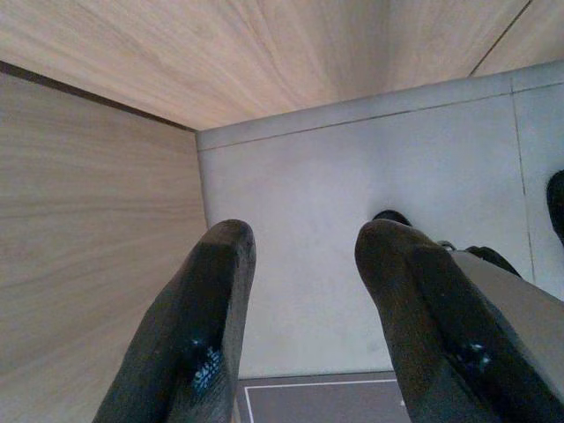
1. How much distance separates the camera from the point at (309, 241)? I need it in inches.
27.6
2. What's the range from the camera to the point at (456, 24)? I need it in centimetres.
38.1
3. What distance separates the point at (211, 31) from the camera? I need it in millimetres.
322
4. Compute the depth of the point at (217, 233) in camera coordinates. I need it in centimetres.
8.8
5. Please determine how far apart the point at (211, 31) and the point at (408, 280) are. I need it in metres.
0.320
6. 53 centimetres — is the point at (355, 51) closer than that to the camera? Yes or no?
Yes.
